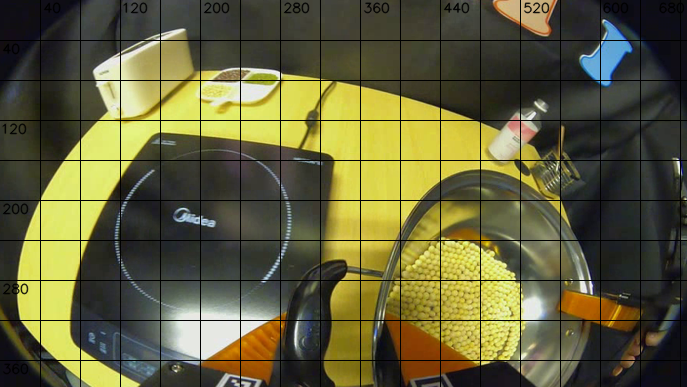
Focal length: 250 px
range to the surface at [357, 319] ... 22.1 cm
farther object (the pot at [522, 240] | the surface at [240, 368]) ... the pot at [522, 240]
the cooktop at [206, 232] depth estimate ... 20.7 cm
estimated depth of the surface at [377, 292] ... 24.4 cm
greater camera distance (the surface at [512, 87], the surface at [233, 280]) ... the surface at [512, 87]
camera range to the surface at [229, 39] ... 40.4 cm
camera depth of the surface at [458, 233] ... 21.6 cm
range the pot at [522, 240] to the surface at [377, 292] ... 17.3 cm
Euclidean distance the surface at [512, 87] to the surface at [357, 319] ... 61.4 cm
